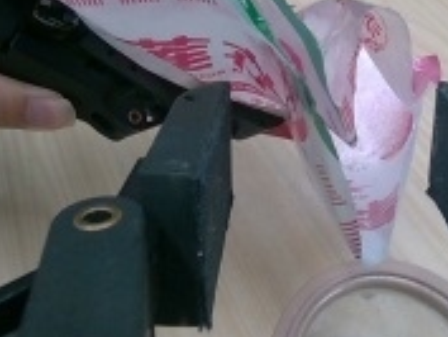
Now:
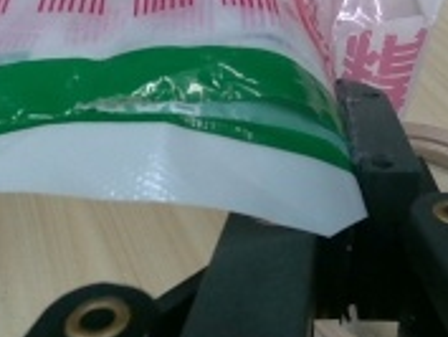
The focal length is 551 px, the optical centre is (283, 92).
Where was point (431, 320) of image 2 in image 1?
on the gripper
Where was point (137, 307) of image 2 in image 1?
on the gripper
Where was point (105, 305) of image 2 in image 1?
on the gripper
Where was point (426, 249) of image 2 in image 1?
on the gripper
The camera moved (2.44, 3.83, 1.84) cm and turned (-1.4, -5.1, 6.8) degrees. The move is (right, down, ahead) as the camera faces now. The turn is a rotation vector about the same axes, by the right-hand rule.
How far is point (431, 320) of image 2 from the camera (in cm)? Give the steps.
Same point in image 1: it moves with the camera, so can't triangulate
Estimated depth ≈ 7.1 cm
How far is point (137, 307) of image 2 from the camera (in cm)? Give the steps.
Same point in image 1: it moves with the camera, so can't triangulate
Estimated depth ≈ 6.0 cm
